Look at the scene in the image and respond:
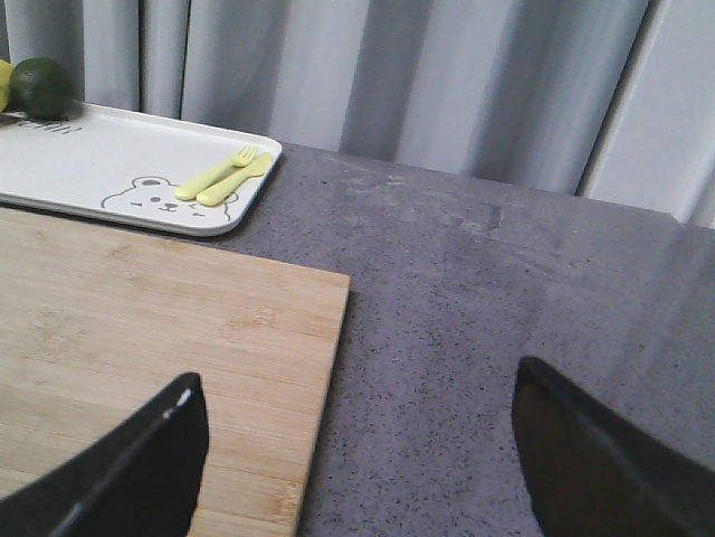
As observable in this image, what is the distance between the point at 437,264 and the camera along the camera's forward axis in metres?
0.520

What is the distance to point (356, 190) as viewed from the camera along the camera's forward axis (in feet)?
2.114

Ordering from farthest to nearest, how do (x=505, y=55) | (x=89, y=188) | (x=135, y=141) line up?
1. (x=505, y=55)
2. (x=135, y=141)
3. (x=89, y=188)

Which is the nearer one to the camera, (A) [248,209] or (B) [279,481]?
(B) [279,481]

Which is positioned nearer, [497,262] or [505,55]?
[497,262]

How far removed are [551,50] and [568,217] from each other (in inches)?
8.22

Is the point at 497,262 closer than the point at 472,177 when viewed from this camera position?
Yes

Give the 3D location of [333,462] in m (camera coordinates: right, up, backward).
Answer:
(-0.011, -0.112, -0.300)

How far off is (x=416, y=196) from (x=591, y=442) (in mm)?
586

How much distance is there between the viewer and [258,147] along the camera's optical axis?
2.269 feet

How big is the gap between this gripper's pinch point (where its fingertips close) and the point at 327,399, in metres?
0.231

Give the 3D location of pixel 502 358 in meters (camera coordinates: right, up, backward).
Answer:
(0.109, -0.076, -0.406)

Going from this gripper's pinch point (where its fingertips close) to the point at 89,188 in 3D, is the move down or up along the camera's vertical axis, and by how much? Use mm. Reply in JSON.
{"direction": "up", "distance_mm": 96}

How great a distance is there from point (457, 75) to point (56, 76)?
48.4 centimetres

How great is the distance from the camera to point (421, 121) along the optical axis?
74.9cm

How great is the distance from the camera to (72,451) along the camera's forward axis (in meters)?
0.264

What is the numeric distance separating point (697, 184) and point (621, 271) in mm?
239

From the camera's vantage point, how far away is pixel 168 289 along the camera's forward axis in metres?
0.387

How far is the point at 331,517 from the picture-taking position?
0.272 m

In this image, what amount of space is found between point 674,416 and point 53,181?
55.8 centimetres

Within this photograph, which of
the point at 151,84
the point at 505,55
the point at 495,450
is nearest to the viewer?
the point at 495,450

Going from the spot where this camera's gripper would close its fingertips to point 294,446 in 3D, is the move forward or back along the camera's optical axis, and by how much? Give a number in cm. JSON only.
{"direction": "forward", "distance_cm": 16.8}

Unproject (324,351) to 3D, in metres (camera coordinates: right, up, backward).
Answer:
(-0.019, -0.062, -0.356)

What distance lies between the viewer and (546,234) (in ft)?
2.034

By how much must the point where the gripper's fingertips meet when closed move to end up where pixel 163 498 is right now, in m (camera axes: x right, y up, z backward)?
(-0.035, -0.008, 0.024)

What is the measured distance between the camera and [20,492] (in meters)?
0.074

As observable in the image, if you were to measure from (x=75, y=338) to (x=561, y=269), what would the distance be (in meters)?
0.434
